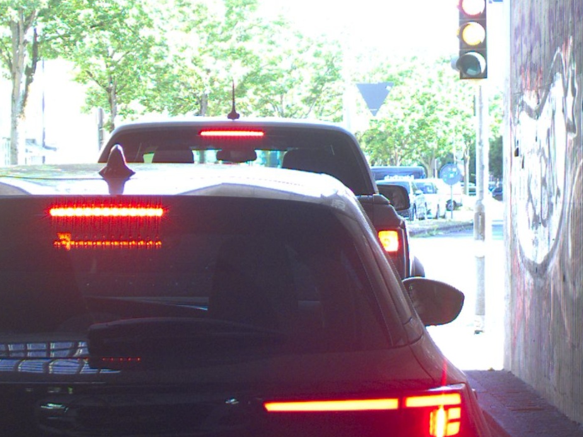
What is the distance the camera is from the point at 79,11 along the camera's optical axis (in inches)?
2368

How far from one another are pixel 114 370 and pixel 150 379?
0.08 metres

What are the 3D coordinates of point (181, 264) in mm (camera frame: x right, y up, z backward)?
(-240, -99, -4724)

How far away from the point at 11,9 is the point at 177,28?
8212 millimetres

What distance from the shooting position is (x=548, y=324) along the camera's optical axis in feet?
46.4

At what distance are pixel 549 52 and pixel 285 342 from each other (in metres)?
10.1

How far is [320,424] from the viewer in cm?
435

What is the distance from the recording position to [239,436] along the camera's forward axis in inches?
171

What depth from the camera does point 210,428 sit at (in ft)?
14.3

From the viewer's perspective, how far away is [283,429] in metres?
4.49

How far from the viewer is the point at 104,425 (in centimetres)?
430

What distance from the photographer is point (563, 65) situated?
540 inches

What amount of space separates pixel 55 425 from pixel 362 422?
24.7 inches

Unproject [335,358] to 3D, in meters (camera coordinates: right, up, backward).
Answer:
(0.09, -0.29, -4.43)

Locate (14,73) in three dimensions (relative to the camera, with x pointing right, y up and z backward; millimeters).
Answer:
(-8644, 4502, -67505)

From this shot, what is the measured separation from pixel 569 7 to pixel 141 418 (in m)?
9.57

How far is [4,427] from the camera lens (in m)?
4.30
